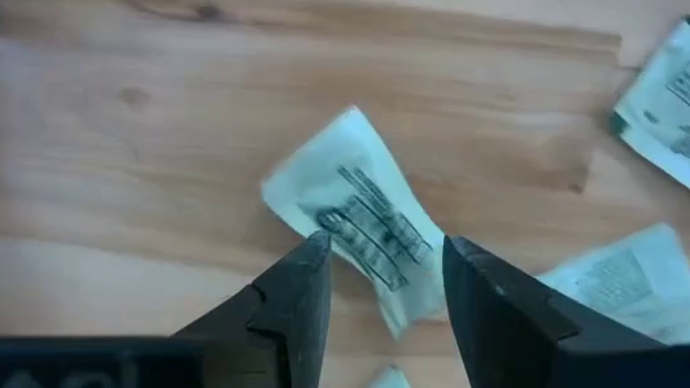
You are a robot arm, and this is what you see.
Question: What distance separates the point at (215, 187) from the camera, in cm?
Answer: Looks like 11.9 cm.

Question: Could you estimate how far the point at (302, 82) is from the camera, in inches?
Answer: 4.4 in from the camera.

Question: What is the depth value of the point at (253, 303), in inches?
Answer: About 2.7 in from the camera.

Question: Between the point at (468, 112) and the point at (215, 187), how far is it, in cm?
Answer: Roughly 7.3 cm.

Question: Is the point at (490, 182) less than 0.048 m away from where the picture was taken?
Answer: No

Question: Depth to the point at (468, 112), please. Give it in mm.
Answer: 112 mm from the camera.

